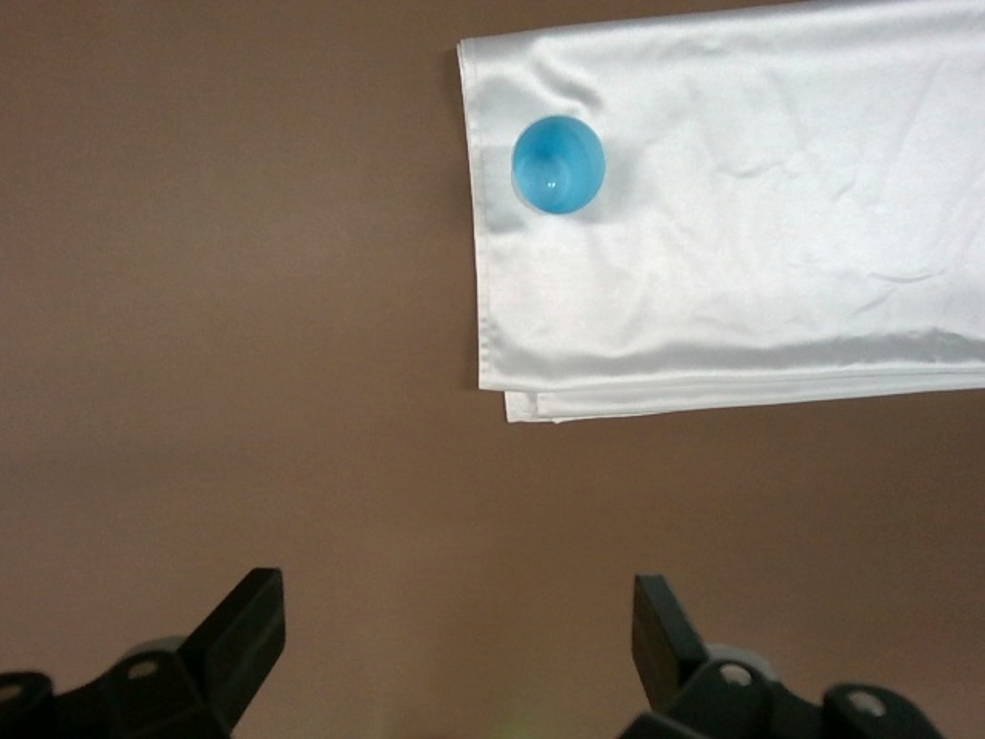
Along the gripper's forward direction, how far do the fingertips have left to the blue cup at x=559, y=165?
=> 31.8 centimeters
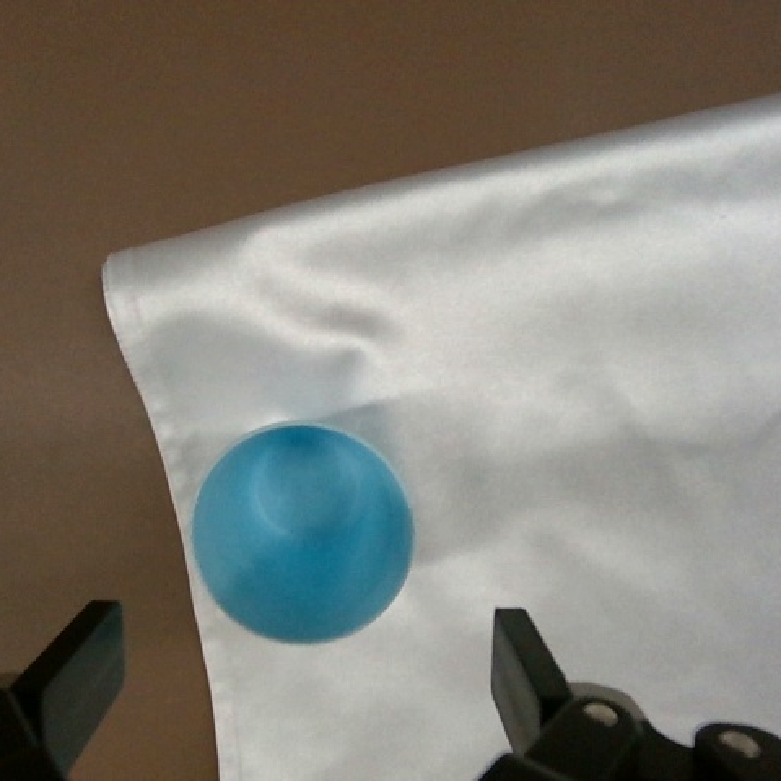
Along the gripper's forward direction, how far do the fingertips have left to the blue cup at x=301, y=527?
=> 12.9 centimeters
